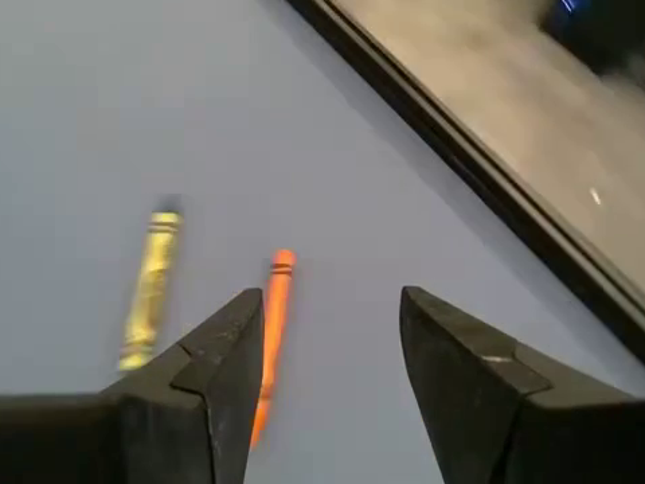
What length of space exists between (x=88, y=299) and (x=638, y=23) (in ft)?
9.02

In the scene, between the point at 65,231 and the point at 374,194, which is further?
the point at 374,194

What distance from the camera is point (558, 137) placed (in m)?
1.89

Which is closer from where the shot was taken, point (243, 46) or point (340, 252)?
point (340, 252)

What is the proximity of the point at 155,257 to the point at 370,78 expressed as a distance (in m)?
0.21

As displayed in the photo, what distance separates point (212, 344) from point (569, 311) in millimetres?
259

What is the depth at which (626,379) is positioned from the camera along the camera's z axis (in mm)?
258

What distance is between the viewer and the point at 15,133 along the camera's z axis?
22.1cm

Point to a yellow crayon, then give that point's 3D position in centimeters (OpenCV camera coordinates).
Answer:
[148,303], at (-8.0, 2.8, 19.7)

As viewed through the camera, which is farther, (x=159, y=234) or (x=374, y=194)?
(x=374, y=194)

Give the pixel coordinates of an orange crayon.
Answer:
(270, 323)

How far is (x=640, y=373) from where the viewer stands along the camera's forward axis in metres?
0.26

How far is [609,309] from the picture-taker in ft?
0.89

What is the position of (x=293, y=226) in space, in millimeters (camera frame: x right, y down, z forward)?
(-16, -9, 244)

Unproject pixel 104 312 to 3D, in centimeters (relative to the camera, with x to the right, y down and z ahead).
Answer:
(-9.8, 3.2, 19.0)

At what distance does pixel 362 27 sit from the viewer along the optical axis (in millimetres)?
335

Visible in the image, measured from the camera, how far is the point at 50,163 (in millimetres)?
219

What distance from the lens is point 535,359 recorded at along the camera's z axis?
7.1cm

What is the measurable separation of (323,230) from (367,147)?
7.8 cm
